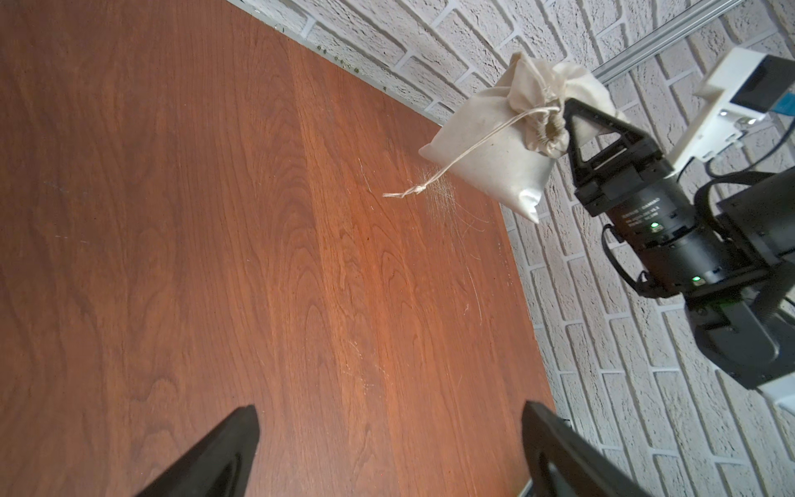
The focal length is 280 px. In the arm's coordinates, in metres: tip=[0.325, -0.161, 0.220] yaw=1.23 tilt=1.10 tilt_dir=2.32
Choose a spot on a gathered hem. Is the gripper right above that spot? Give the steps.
Gathered hem: pixel (552, 137)
Where the gripper would land: (227, 405)
Offset right in the picture ~ 0.189 m
Offset up in the picture ~ 0.227 m
Picture right, in the arm's axes = (cos(yaw), sin(yaw)) = (cos(1.23), sin(1.23)) = (0.334, 0.942)
Picture up, in the arm's axes = (-sin(yaw), cos(yaw)) = (-0.942, 0.334)
Move = offset right * picture right + offset up * picture up = 0.189 * (0.334, 0.942) + 0.227 * (-0.942, 0.334) = (-0.151, 0.254) m
New position = tip + move = (0.325, -0.161) + (-0.151, 0.254) = (0.174, 0.093) m
Length of the move = sqrt((-0.151)**2 + 0.254**2) = 0.295 m
Lined up (within 0.02 m)? 0.295 >= 0.02, so no
